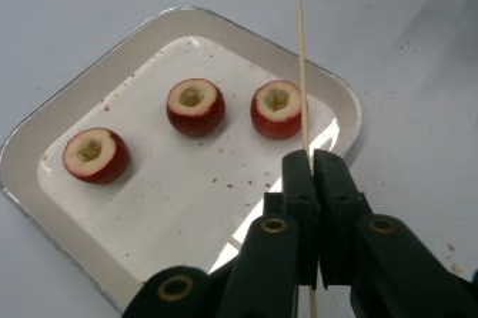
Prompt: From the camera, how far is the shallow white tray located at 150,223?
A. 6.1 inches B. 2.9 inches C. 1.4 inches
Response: A

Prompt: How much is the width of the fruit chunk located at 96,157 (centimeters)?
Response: 3.0 centimeters.

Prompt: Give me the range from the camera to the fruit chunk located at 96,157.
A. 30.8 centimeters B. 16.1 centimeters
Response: B

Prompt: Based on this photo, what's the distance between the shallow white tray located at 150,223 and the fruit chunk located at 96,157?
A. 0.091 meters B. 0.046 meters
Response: B

